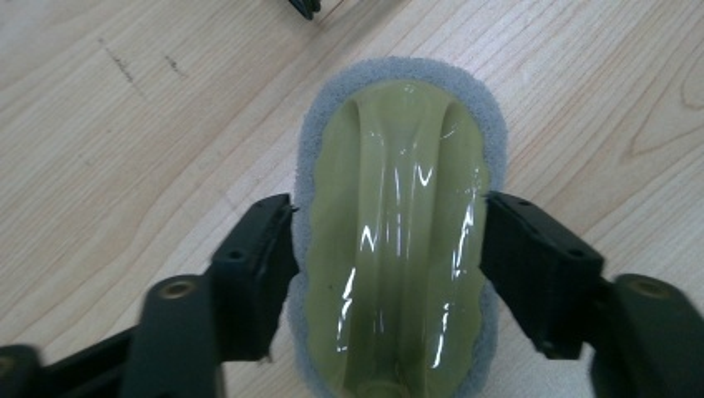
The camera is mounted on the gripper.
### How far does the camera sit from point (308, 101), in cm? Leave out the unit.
16.7

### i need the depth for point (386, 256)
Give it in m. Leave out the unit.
0.088

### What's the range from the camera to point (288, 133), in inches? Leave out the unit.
6.6

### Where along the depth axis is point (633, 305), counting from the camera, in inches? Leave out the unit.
2.4

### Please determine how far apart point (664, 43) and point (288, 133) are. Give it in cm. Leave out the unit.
16.4

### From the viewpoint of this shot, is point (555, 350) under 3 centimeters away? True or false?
false

